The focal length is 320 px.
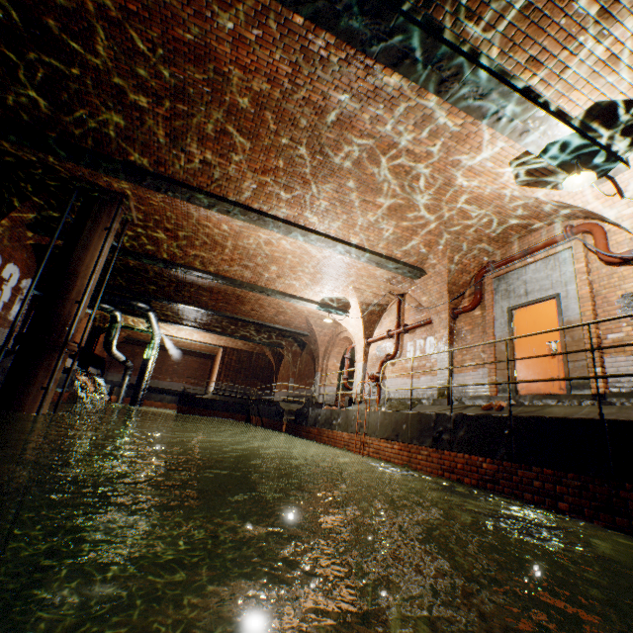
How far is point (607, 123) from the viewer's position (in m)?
4.95

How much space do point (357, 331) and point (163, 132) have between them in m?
10.5

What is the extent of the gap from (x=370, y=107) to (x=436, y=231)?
4.10 meters

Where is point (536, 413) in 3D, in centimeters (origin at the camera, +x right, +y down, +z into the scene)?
(438, 194, 629)

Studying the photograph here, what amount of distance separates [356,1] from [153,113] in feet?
14.3

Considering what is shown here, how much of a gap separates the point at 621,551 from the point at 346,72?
712cm

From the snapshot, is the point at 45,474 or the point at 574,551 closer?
the point at 574,551

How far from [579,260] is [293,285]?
8956 mm

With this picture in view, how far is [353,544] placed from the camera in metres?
8.12

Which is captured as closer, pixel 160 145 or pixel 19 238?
pixel 160 145

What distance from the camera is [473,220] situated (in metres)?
7.93

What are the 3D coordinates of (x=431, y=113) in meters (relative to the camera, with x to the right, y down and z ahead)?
(1.90, -3.34, 5.21)

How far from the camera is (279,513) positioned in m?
13.0

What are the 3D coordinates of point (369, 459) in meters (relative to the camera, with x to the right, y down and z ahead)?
(1.40, 3.78, 8.38)

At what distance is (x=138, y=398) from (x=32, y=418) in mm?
17615

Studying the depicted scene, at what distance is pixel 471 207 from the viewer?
24.6 ft

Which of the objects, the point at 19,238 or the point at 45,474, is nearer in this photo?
the point at 19,238

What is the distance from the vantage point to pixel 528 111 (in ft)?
15.5

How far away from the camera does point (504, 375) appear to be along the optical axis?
7742 millimetres

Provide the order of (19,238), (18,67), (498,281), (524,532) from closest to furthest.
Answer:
(524,532) < (18,67) < (498,281) < (19,238)

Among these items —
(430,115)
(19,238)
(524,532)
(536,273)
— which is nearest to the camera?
(524,532)

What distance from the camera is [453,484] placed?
5805 mm

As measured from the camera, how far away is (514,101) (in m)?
4.63
